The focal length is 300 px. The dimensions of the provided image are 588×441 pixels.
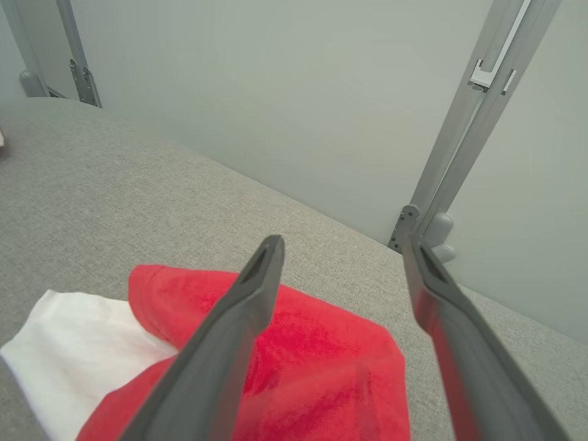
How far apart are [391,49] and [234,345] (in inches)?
19.86

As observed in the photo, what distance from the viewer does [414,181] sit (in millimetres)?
539

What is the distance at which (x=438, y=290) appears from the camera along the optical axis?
3.08 inches

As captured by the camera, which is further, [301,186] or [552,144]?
[301,186]

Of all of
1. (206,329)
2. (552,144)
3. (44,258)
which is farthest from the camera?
(552,144)

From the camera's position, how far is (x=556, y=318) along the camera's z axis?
0.514m

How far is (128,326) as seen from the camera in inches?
7.84

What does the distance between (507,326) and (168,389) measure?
28.6 cm

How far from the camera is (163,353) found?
0.189m

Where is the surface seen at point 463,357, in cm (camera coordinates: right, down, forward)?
(3.7, 3.0, 6.2)

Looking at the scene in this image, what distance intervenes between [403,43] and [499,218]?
0.334 metres

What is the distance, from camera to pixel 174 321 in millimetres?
169

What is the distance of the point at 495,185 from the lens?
467 mm

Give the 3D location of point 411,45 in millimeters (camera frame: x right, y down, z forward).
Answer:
(176, -263, 429)

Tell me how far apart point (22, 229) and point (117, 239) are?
2.91 inches

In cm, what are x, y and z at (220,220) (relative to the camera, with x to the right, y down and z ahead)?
(-6.8, 0.0, 29.2)

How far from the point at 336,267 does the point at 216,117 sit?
59.3cm

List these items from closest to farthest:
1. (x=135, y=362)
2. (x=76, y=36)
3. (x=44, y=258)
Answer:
(x=135, y=362) < (x=44, y=258) < (x=76, y=36)

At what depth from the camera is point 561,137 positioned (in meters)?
0.381

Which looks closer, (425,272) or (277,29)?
(425,272)

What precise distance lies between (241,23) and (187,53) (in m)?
0.176

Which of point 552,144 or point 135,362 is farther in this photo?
point 552,144

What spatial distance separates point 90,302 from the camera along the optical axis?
0.681ft
